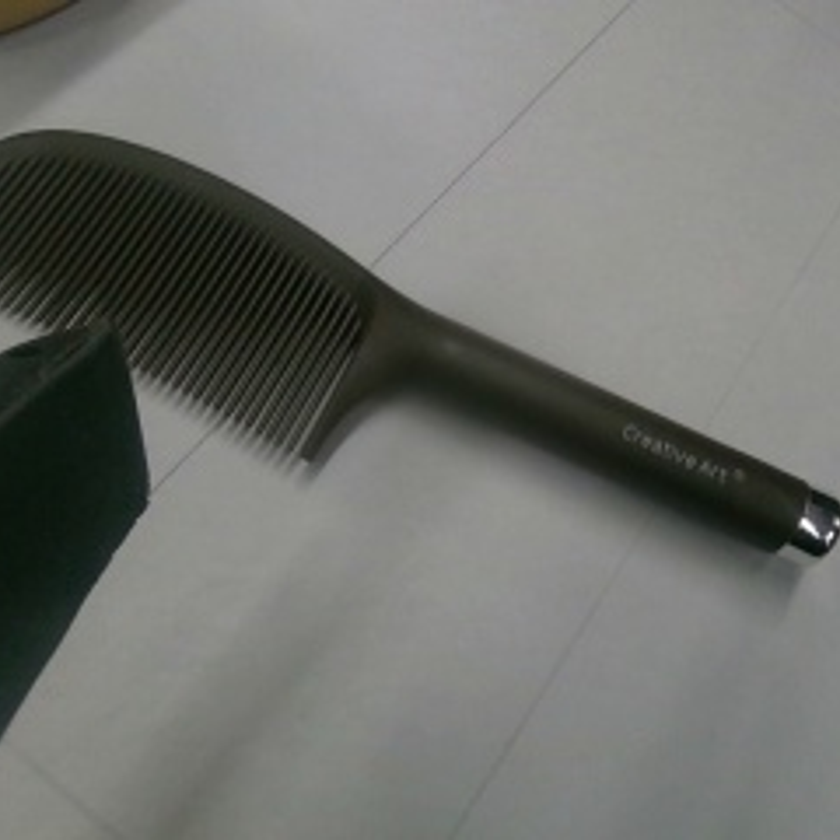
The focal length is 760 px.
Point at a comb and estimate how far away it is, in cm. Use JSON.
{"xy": [78, 232], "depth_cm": 17.7}
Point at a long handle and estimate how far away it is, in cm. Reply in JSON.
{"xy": [551, 407], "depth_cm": 16.8}
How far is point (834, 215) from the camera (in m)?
0.226
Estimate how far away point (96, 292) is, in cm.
17.3
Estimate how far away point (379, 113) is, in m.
0.207
